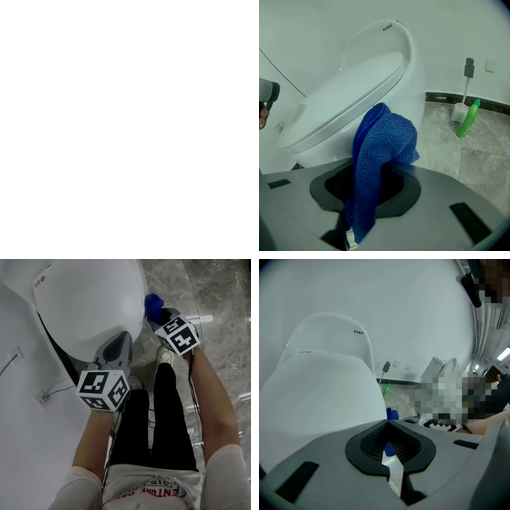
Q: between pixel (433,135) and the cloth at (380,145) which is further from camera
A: pixel (433,135)
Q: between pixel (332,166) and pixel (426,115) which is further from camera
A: pixel (426,115)
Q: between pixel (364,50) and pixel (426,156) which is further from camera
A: pixel (364,50)
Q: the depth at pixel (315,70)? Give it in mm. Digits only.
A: 462
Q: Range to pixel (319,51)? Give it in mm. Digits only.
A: 427
